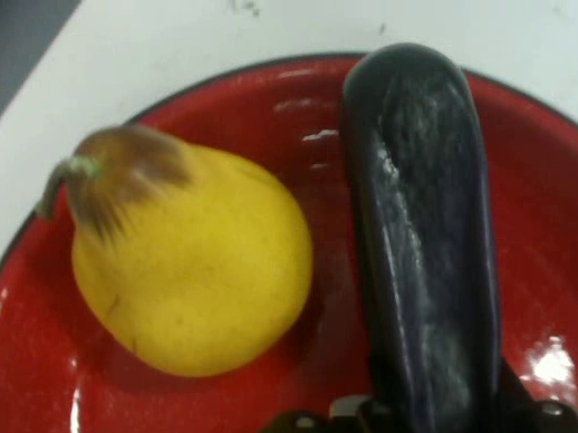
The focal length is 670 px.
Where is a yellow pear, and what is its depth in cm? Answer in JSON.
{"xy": [188, 269], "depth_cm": 19.3}
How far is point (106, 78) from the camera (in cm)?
27.3
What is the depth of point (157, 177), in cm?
18.6
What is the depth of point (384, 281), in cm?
15.4
